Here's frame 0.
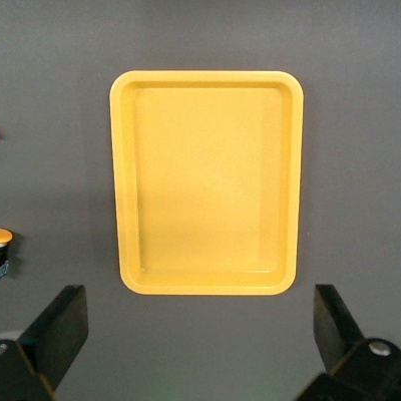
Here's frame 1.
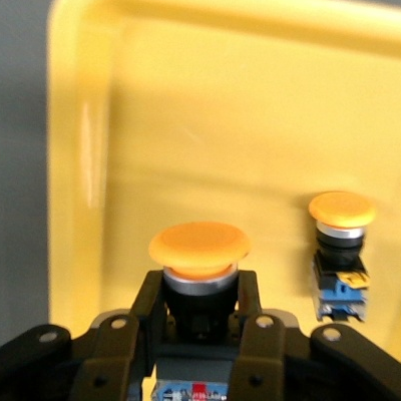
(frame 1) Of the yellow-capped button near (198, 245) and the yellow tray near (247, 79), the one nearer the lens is the yellow-capped button.
